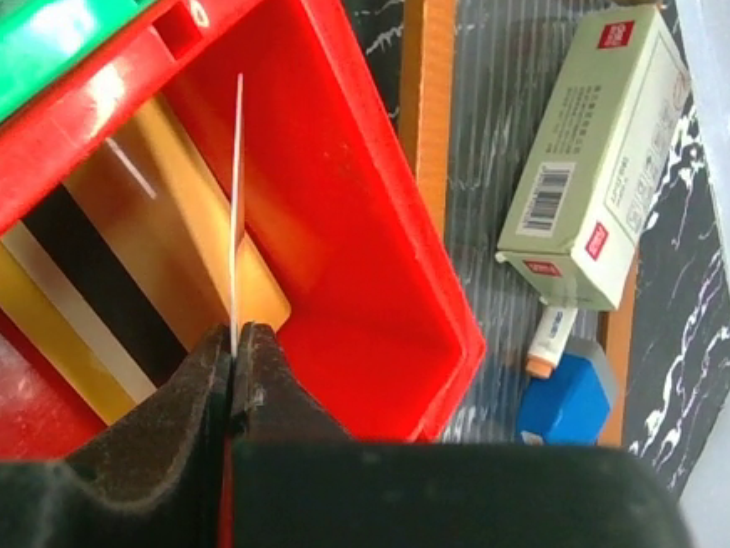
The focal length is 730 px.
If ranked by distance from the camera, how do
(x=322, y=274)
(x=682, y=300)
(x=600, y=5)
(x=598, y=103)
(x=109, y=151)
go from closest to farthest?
(x=109, y=151) < (x=322, y=274) < (x=598, y=103) < (x=600, y=5) < (x=682, y=300)

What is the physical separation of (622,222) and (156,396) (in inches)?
9.41

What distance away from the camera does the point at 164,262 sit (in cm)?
18.0

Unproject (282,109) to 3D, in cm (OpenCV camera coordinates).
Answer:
(-1.8, -3.4, 15.0)

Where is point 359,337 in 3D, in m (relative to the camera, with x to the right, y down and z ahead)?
(-0.002, 0.017, 0.201)

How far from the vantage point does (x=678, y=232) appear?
493mm

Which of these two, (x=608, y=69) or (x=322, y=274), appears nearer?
(x=322, y=274)

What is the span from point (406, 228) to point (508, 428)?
19.7 centimetres

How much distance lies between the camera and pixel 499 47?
28.3cm

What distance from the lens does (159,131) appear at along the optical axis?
0.562 ft

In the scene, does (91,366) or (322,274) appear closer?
(91,366)

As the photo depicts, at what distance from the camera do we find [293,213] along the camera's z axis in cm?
17.9

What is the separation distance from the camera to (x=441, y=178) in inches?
10.12

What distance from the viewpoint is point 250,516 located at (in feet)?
0.105

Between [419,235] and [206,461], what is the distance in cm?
9.7

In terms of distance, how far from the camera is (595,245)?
0.934 feet

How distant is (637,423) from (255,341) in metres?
0.416
